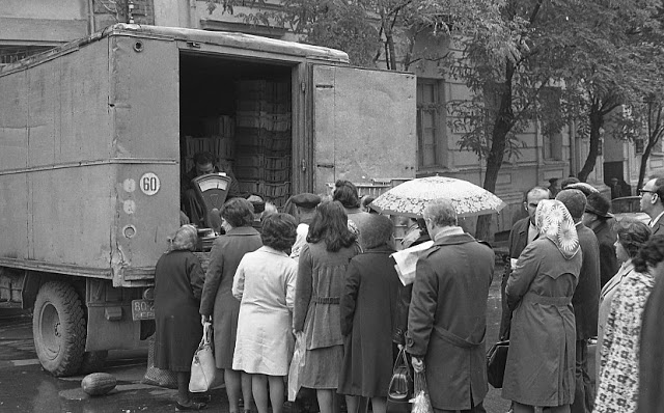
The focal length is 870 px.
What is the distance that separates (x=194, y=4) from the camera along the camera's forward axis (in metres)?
16.8

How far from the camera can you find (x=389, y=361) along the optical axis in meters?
6.25

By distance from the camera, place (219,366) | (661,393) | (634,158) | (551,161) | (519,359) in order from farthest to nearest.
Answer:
(634,158) > (551,161) > (219,366) > (519,359) > (661,393)

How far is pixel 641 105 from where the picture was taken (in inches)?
707

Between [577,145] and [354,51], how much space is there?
1535 centimetres

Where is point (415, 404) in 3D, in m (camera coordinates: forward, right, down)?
(5.67, 0.55, 1.29)

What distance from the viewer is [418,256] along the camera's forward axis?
5.82 meters

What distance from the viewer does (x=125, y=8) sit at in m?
16.0

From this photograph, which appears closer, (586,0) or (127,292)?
(127,292)

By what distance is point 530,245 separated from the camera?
6.02m

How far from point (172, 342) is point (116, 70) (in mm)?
2468

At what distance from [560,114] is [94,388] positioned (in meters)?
13.8

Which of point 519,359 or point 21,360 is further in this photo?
point 21,360

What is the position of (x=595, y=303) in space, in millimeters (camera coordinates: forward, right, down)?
(6715, 2039, 752)

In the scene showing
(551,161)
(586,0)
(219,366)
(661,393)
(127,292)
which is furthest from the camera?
(551,161)

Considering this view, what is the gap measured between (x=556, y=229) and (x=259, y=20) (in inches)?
443

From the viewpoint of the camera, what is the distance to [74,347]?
28.8 feet

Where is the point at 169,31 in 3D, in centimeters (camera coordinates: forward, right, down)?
(807, -151, -163)

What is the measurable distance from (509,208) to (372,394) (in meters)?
18.0

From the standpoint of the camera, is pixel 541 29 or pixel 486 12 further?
pixel 541 29

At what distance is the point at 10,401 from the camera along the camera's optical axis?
26.8ft

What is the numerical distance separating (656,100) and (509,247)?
11353mm

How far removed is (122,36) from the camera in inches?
304
